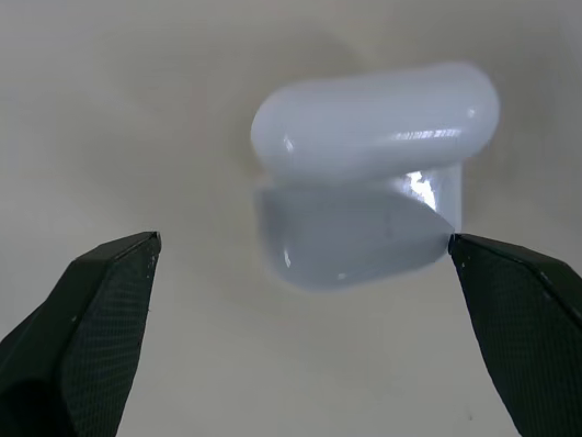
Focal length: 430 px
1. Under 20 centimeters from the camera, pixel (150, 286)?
Yes
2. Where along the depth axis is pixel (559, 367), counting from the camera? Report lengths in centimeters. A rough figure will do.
About 7 centimeters
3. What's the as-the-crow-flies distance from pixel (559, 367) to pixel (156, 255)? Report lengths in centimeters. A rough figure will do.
About 8 centimeters
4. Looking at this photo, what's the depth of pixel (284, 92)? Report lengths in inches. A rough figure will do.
About 3 inches
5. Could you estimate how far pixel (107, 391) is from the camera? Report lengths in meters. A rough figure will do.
About 0.07 meters
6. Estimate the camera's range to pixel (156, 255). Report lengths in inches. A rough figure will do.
About 4 inches
